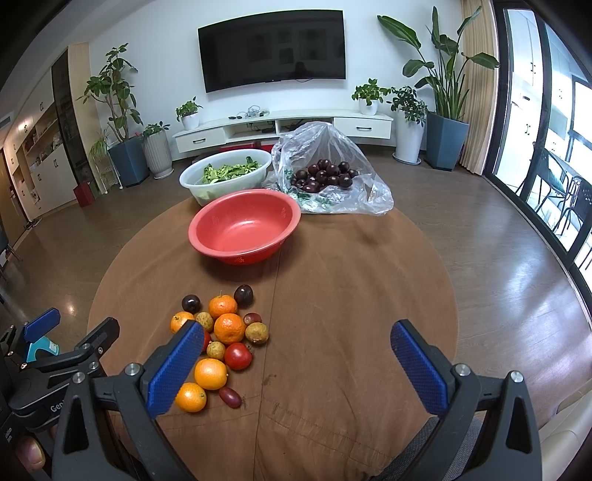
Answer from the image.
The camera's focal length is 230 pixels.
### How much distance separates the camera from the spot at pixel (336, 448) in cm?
16.8cm.

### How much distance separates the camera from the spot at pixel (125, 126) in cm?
161.2cm.

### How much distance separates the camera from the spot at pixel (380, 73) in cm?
152.2cm.

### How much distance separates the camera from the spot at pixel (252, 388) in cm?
22.5cm.

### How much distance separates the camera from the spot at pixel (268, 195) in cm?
43.0cm.

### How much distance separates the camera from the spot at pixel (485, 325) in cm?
68.7cm.

